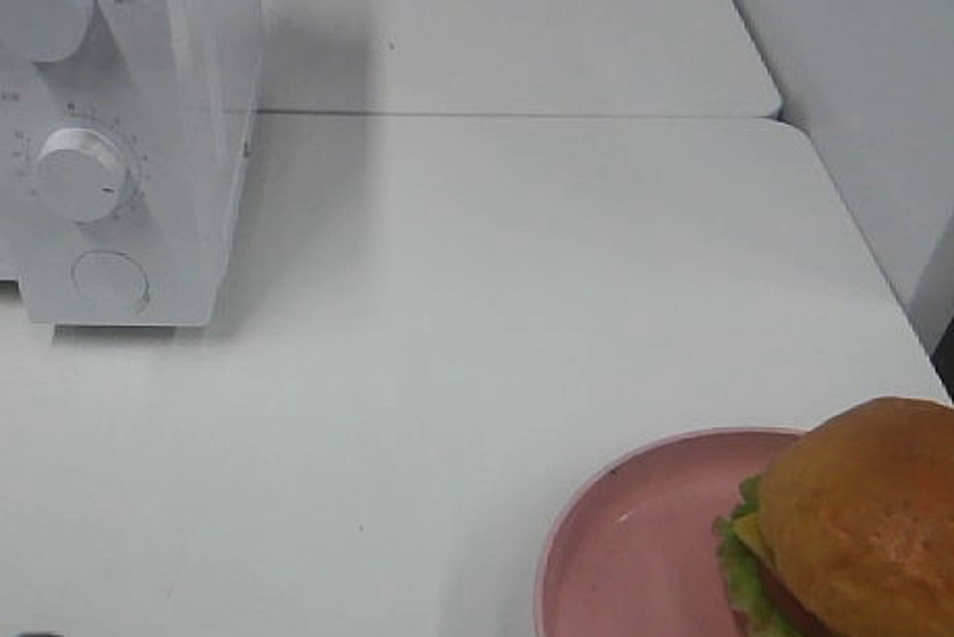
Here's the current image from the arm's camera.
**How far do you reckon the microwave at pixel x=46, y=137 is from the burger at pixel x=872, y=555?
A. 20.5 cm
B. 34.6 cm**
B.

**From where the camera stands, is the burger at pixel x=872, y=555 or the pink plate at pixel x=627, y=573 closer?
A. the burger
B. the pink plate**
A.

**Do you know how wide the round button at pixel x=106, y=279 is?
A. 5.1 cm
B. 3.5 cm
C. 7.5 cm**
B.

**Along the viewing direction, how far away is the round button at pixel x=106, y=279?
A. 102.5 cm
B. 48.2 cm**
B.

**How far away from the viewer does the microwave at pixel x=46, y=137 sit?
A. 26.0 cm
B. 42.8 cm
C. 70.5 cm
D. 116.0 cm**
B.

